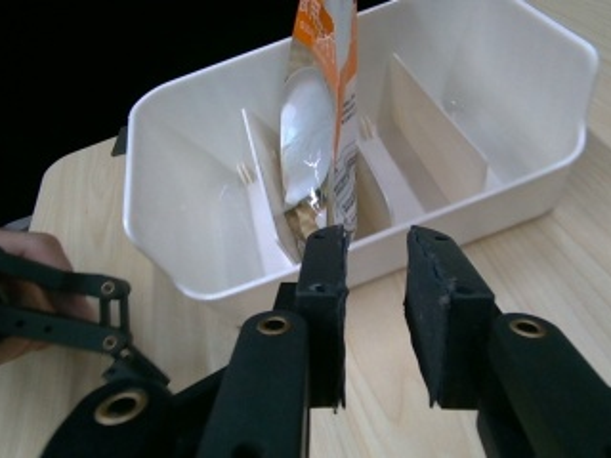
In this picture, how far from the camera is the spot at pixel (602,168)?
approximately 0.246 m
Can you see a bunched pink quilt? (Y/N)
N
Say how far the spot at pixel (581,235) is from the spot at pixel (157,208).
approximately 0.236 m
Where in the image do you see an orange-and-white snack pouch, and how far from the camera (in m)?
(319,115), 0.234 m
